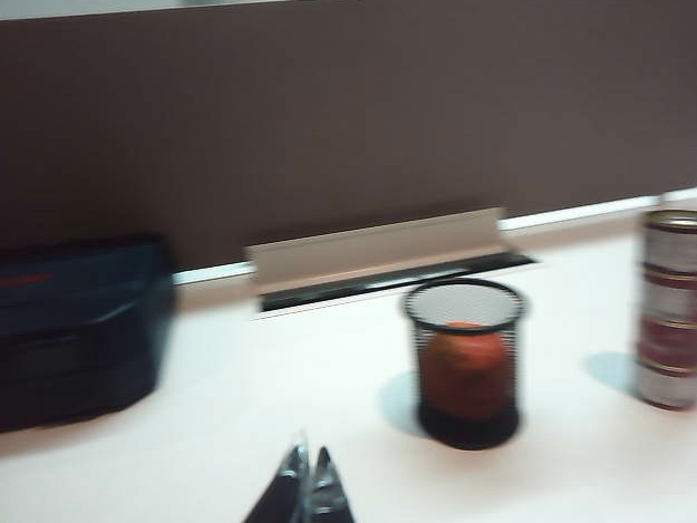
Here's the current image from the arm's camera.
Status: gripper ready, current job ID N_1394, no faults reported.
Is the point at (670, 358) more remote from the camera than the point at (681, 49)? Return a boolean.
false
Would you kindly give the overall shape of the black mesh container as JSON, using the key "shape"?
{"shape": "cylinder"}
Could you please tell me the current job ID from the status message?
N_1394
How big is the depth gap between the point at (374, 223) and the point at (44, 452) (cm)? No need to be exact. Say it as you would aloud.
thirty-three centimetres
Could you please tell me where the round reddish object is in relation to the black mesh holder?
Inside the mesh holder.
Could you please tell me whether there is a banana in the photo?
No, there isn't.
